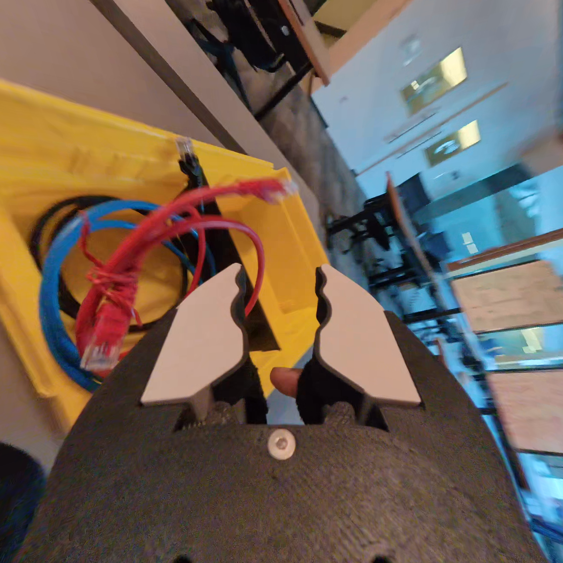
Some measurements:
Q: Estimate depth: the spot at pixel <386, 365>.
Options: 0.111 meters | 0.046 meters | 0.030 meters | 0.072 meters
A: 0.072 meters
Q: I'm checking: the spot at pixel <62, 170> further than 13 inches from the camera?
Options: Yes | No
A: No
